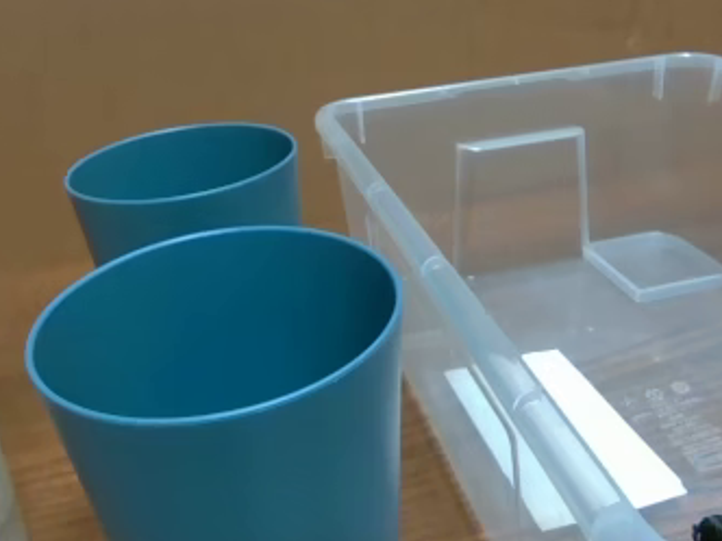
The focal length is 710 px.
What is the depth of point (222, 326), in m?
0.22
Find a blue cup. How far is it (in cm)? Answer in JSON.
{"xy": [212, 353], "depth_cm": 22.1}
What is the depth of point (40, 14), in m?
0.51
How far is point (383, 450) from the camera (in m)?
0.16
